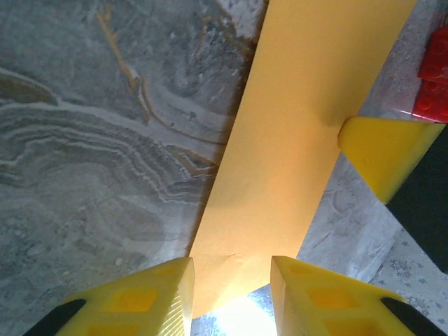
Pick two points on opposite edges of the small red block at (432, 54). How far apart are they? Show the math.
Physical size ≈ 3.2 cm
Edges: (432, 33), (432, 81)
Size in pixels = 81 − 33 = 48 px
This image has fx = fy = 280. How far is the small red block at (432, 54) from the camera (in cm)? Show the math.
Distance from the camera = focal length × physical size / size in pixels = 280 × 3.2 / 48 = 18.7 cm
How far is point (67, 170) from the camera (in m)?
0.062
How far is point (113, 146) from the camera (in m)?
0.068
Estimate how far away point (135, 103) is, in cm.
6.7
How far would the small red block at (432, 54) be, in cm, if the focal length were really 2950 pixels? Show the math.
Distance from the camera = focal length × physical size / size in pixels = 2950 × 3.2 / 48 = 196.7 cm
